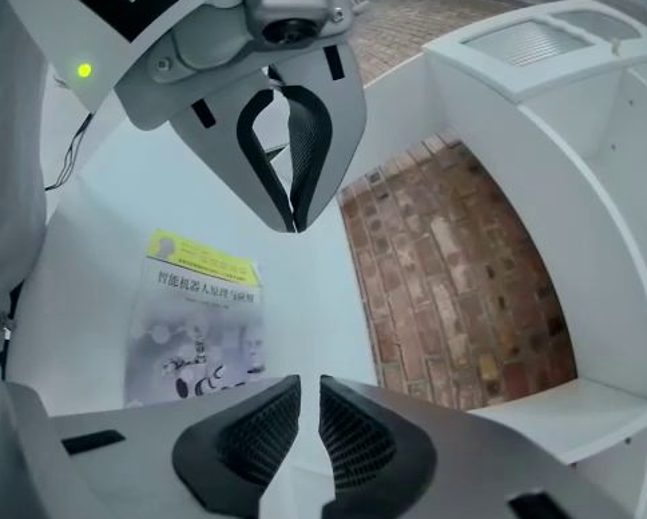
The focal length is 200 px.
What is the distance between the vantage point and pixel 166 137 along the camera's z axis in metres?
0.278

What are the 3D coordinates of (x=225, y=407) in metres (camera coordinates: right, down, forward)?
(-0.037, 0.057, 0.061)

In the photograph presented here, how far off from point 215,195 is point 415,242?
0.516 metres

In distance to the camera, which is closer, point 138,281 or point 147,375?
point 147,375

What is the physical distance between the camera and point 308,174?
109mm

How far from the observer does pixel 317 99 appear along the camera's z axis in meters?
0.080

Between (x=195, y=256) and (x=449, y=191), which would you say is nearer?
(x=195, y=256)

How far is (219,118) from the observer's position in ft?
0.231

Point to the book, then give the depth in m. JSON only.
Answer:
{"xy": [199, 323], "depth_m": 0.212}

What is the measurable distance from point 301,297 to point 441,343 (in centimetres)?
36.5

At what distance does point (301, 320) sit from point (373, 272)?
32.4cm

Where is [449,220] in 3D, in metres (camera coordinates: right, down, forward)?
(0.354, -0.114, 0.519)

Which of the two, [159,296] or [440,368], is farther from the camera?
[440,368]

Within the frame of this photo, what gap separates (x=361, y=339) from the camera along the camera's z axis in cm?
49.8

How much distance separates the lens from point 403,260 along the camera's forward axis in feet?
1.863

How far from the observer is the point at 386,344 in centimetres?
51.1

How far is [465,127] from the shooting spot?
0.422 m

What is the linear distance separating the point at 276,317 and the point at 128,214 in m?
0.259

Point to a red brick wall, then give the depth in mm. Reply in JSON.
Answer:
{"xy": [459, 277], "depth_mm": 467}
